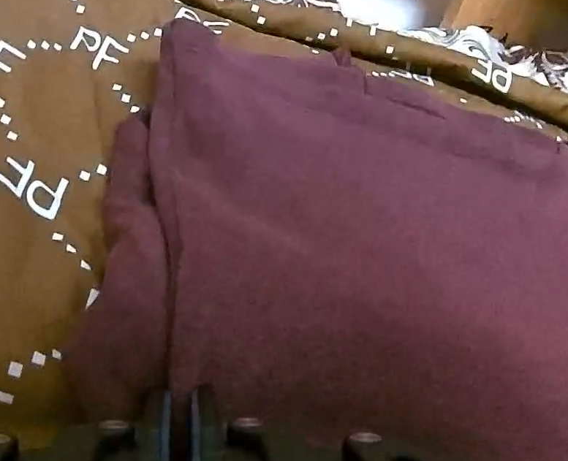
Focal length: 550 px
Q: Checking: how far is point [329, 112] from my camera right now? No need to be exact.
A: 29 centimeters or so.
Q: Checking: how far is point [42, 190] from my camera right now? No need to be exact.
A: 21 centimeters or so.
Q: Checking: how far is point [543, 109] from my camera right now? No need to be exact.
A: 38 centimeters or so.
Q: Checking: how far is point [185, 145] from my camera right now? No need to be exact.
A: 24 centimeters or so.
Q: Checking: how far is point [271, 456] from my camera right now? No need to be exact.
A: 9 centimeters or so.
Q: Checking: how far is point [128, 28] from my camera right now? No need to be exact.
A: 30 centimeters or so.
